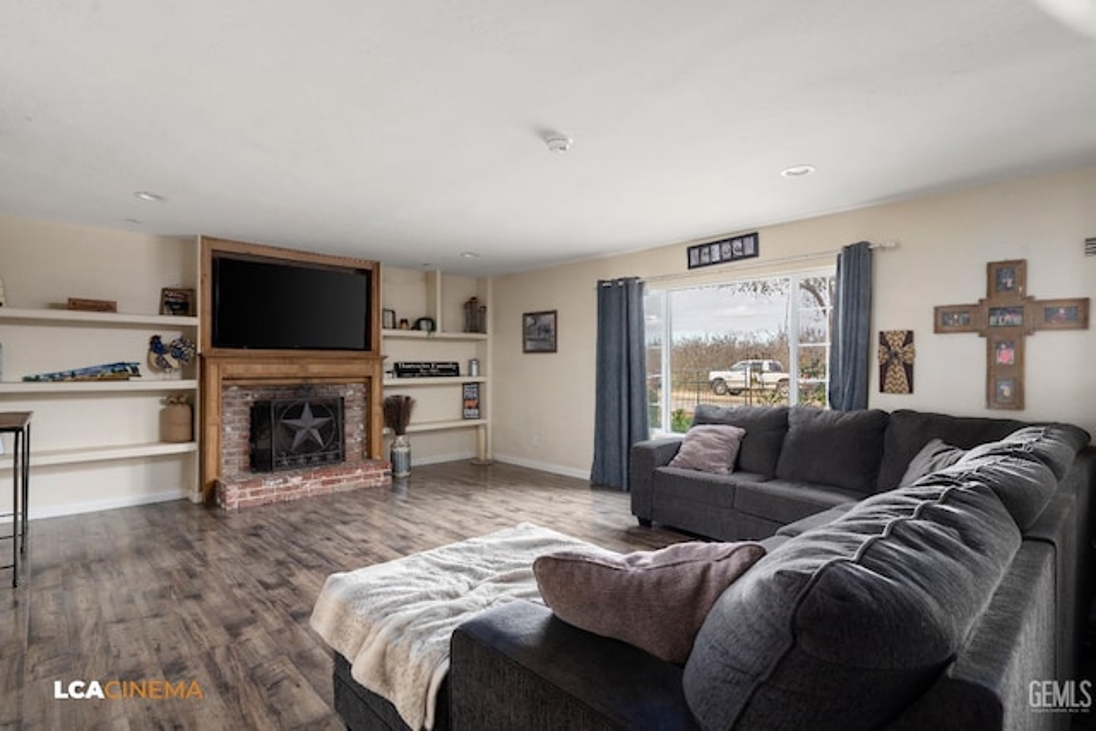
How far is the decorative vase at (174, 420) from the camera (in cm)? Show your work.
Endpoints: (177, 402), (177, 443)
Physical size ≈ 35.9 cm
Size in the image = 443 − 402 = 41 px
Focal length ≈ 540 px
Depth = focal length × physical size / size in the image = 540 × 35.9 / 41 = 472.8 cm
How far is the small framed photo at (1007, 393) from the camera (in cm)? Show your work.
Endpoints: (1004, 370), (1004, 410)
Physical size ≈ 23.9 cm
Size in the image = 410 − 370 = 40 px
Depth = focal length × physical size / size in the image = 540 × 23.9 / 40 = 322.6 cm
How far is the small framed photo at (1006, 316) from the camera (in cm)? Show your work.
Endpoints: (988, 317), (1024, 316)
Physical size ≈ 21.5 cm
Size in the image = √((1024 − 988)² + (317 − 316)²) = 36 px
Depth = focal length × physical size / size in the image = 540 × 21.5 / 36 = 322.5 cm
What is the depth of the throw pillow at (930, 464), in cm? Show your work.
Endpoints: (898, 486), (965, 452)
Physical size ≈ 39.5 cm
Size in the image = √((965 − 898)² + (486 − 452)²) = 75 px
Depth = focal length × physical size / size in the image = 540 × 39.5 / 75 = 284.4 cm
